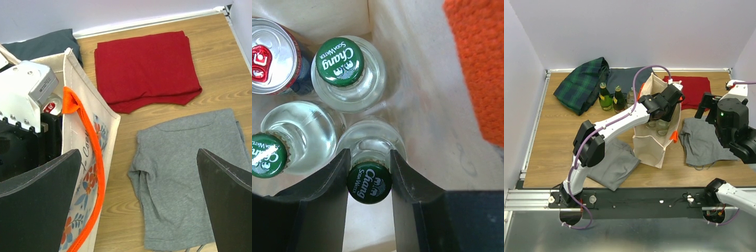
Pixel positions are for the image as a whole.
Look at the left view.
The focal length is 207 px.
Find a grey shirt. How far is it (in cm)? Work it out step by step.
Location: (191, 173)
Opposite edges: (180, 118), (208, 242)
Span in pixels = √((208 - 180)² + (242 - 118)²) = 127 px
True span ≈ 26.5 cm
Distance = focal length × true span / span in pixels = 207 × 26.5 / 127 = 43.2 cm
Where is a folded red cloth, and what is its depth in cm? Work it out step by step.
Location: (144, 65)
Opposite edges: (96, 80), (194, 65)
Span in pixels = √((194 - 96)² + (80 - 65)²) = 99 px
True span ≈ 27.0 cm
Distance = focal length × true span / span in pixels = 207 × 27.0 / 99 = 56.5 cm
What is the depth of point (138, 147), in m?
0.470
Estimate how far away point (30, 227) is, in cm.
8.5
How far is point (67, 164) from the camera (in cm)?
12.7
